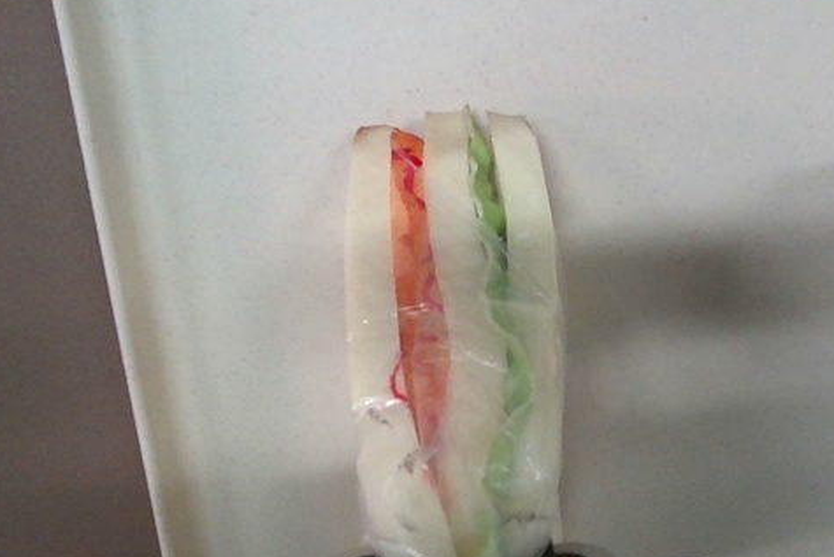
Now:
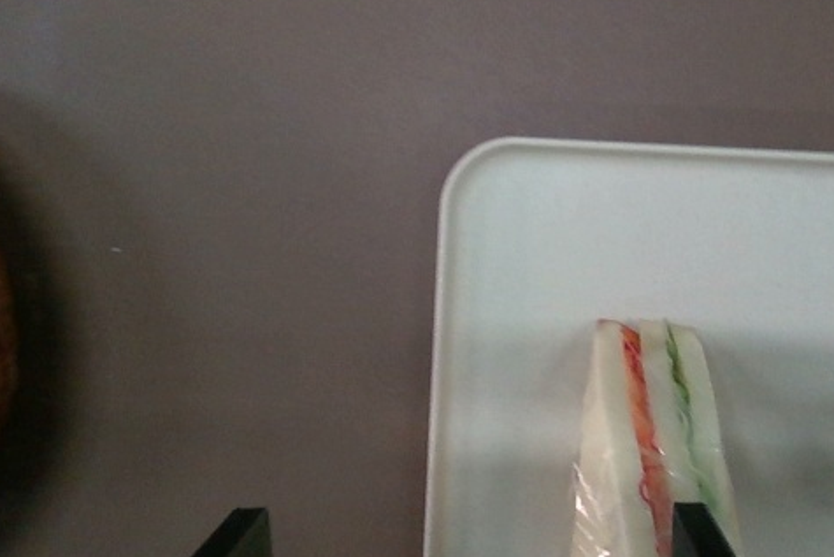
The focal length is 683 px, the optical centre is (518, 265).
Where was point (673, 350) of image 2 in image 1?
[481, 151]
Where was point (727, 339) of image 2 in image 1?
[577, 122]
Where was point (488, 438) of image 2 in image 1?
[231, 347]
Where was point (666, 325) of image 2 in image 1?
[470, 116]
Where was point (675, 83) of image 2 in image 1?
out of view
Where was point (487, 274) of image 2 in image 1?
[167, 78]
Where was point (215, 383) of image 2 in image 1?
out of view
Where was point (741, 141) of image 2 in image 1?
out of view
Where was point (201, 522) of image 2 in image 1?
out of view
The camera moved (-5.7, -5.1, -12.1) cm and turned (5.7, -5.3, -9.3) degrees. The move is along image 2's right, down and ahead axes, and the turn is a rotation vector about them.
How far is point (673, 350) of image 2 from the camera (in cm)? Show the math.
Same point in image 1: (481, 151)
Lens distortion: small
Corrected for the turn = (481, 151) rotated by (-5.7, 5.3, 9.3) degrees = (557, 220)
Disparity in y = 220 - 350 = -130 px
Pixels from centre = 220 - 265 = -45 px
Depth = (focal length · move down - pixels from centre · move ahead) / disparity = (683 · (-5.1) - (-45) · (-12.1)) / (-130) = (-3483.3 - 544.5) / (-130) = -4027.8 / (-130) = 31.0 cm
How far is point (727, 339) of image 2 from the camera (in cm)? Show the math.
Same point in image 1: (577, 122)
Lens distortion: small
Corrected for the turn = (577, 122) rotated by (-5.7, 5.3, 9.3) degrees = (657, 206)
Disparity in y = 206 - 339 = -133 px
Pixels from centre = 206 - 265 = -59 px
Depth = (focal length · move down - pixels from centre · move ahead) / disparity = (683 · (-5.1) - (-59) · (-12.1)) / (-133) = (-3483.3 - 713.9) / (-133) = -4197.2 / (-133) = 31.6 cm
